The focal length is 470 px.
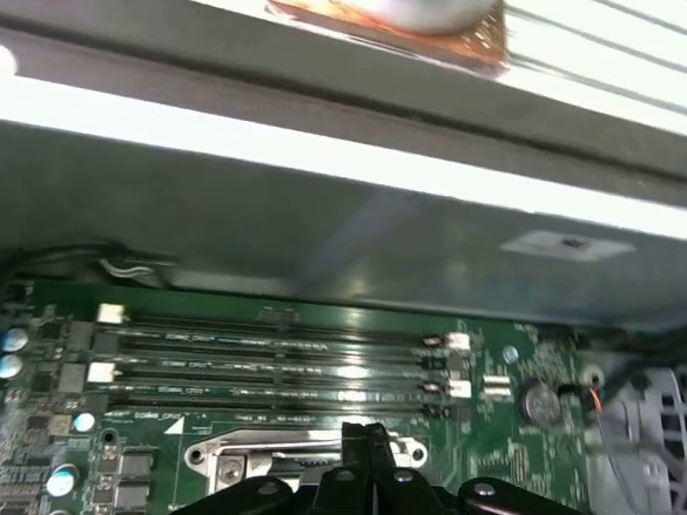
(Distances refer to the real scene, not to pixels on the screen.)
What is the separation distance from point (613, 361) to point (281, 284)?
21.5cm

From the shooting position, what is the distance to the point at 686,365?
0.839 ft

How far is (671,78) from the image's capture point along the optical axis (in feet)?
1.167

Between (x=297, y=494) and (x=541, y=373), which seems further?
(x=541, y=373)

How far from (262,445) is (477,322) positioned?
11.9 cm

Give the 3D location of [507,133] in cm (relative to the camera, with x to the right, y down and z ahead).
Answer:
(2.3, -1.7, 6.5)

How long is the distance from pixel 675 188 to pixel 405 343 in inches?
5.87

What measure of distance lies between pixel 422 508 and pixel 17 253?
14.6 centimetres

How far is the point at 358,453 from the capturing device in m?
0.128

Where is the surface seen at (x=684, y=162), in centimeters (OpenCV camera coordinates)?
(5.5, -1.5, 7.6)

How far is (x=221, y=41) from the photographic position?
53 millimetres

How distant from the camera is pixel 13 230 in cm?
12.9

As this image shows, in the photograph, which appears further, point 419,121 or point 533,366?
point 533,366

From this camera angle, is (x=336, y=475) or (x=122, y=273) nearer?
(x=336, y=475)

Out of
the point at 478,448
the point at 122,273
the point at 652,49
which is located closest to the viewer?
the point at 122,273

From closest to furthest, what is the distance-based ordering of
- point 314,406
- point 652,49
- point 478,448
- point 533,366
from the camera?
point 314,406, point 478,448, point 533,366, point 652,49

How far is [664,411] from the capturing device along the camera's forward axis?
0.263m

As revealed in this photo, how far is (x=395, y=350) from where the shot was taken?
0.694ft

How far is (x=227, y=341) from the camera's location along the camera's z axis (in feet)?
0.622

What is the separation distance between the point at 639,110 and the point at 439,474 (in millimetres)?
297

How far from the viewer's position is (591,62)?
0.336 meters

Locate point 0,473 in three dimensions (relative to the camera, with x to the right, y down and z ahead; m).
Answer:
(-0.117, 0.074, 0.155)
